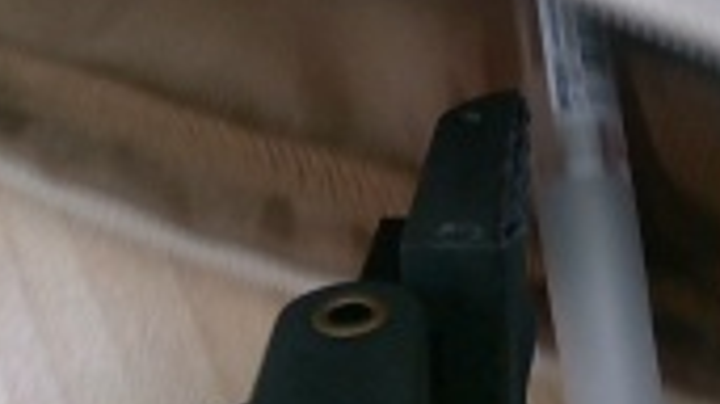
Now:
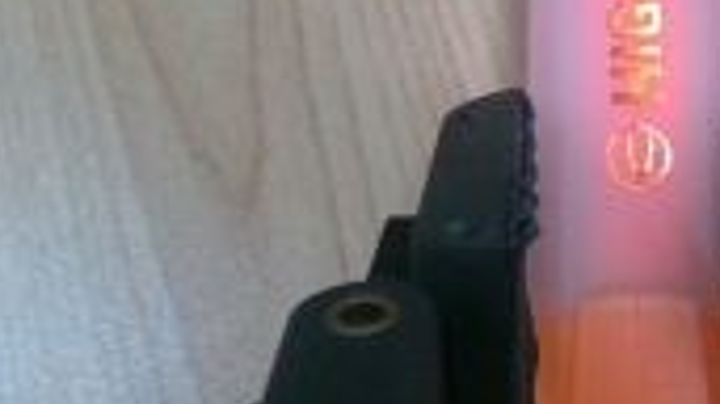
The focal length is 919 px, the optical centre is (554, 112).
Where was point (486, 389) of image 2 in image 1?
on the gripper
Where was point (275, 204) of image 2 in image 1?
out of view
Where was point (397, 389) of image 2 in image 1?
on the gripper
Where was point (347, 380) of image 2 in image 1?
on the gripper
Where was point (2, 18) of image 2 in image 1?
out of view
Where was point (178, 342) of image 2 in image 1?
out of view
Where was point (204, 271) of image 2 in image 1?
out of view
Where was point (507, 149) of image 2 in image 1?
on the gripper
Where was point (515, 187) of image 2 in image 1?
on the gripper
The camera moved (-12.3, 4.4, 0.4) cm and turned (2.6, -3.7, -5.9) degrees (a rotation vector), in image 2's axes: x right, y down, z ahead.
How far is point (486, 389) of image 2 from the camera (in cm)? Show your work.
In image 1: it moves with the camera, so can't triangulate
Depth ≈ 7.3 cm
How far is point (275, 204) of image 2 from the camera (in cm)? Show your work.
In image 1: out of view, so can't triangulate
Depth ≈ 11.8 cm
